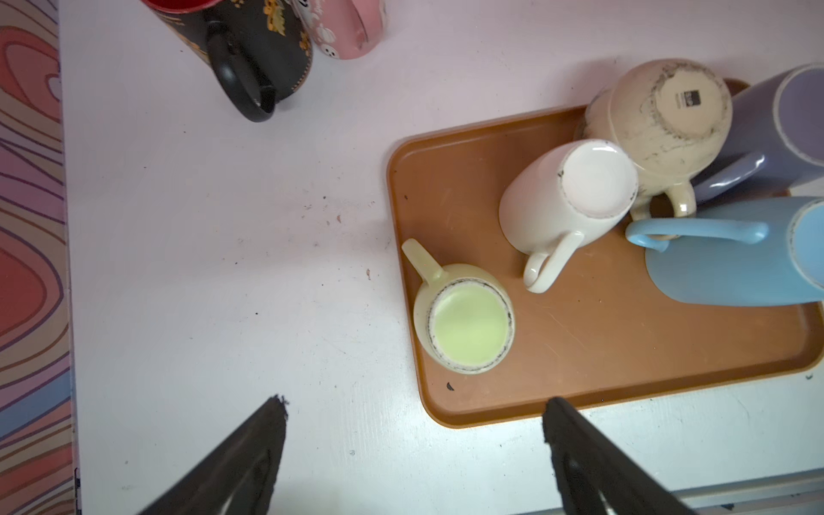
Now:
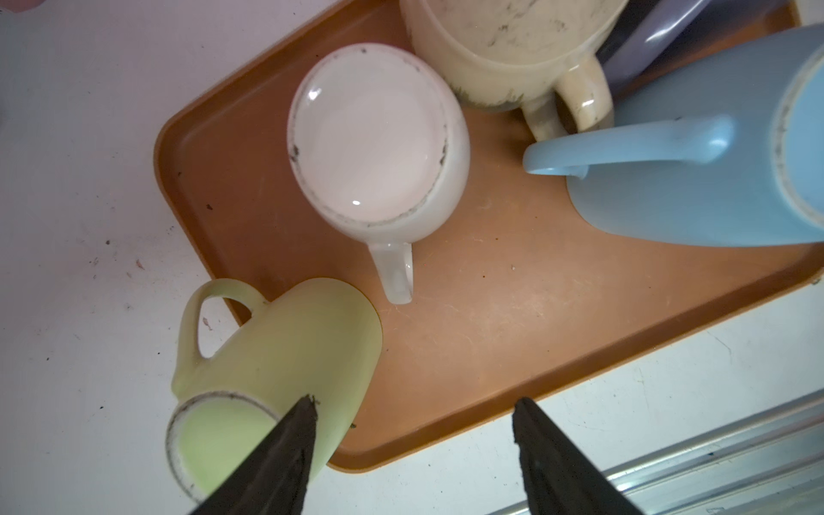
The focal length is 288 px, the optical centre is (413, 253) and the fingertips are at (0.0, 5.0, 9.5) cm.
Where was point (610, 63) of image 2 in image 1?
[695, 188]
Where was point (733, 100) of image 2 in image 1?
[765, 218]
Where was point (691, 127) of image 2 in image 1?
[746, 224]
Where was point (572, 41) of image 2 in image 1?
[684, 170]
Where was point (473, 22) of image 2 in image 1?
[640, 147]
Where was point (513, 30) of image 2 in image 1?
[659, 156]
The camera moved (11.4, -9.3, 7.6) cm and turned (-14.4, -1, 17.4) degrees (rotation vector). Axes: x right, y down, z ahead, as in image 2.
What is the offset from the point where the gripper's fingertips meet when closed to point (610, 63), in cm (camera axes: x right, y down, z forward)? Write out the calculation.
Match in image 1: (695, 188)
Lens distortion: small
Without the rotation = (695, 188) rotated by (14.4, 1, -17.4) degrees = (696, 4)
Disparity in x = 696 - 610 = 86 px
Pixels from centre = 696 - 413 = 283 px
Depth = (focal length · move right - pixels from centre · move ahead) / disparity = (288 · 11.4 - 283 · 7.6) / 86 = (3283.2 - 2150.8) / 86 = 1132.4 / 86 = 13.2 cm
Right of the camera ≈ 9.1 cm
Down from the camera ≈ -8.2 cm
From the fingertips = (right, down, depth) - fingertips = (9.1, -8.2, 13.2) - (0.0, 5.0, 9.5) = (9.1, -13.2, 3.7) cm
Would closing now pinch that exact spot? no
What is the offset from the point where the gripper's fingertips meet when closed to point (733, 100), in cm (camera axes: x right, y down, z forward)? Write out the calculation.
Match in image 1: (765, 218)
Lens distortion: small
Without the rotation = (765, 218) rotated by (14.4, 1, -17.4) degrees = (779, 16)
Disparity in y = 16 - 100 = -84 px
Pixels from centre = 16 - 253 = -237 px
Depth = (focal length · move down - pixels from centre · move ahead) / disparity = (288 · (-9.3) - (-237) · 7.6) / (-84) = (-2678.4 - (-1801.2)) / (-84) = -877.2 / (-84) = 10.4 cm
Right of the camera ≈ 11.6 cm
Down from the camera ≈ -5.2 cm
From the fingertips = (right, down, depth) - fingertips = (11.6, -5.2, 10.4) - (0.0, 5.0, 9.5) = (11.6, -10.2, 0.9) cm
Would closing now pinch that exact spot? no
